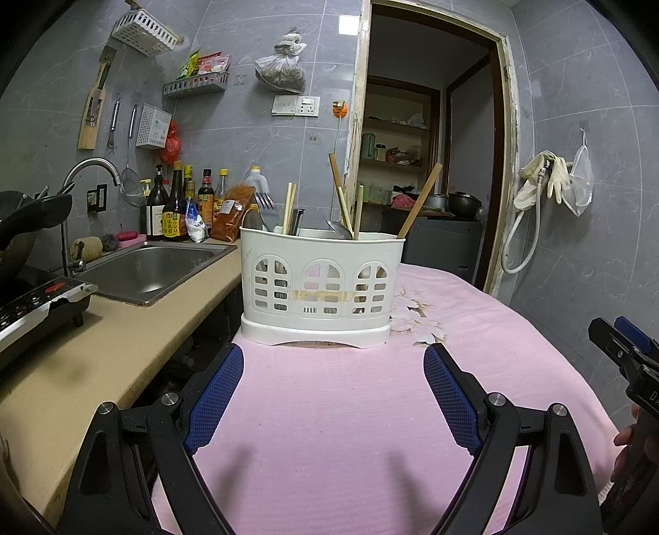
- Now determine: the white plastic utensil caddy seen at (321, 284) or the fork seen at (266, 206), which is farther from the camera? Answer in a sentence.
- From the camera's viewpoint, the farther of the white plastic utensil caddy seen at (321, 284) and the fork seen at (266, 206) is the fork.
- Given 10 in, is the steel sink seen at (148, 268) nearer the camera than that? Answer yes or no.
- no
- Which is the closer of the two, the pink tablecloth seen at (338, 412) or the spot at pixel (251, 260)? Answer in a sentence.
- Looking at the pink tablecloth seen at (338, 412) and the spot at pixel (251, 260), what sits nearer the lens is the pink tablecloth seen at (338, 412).
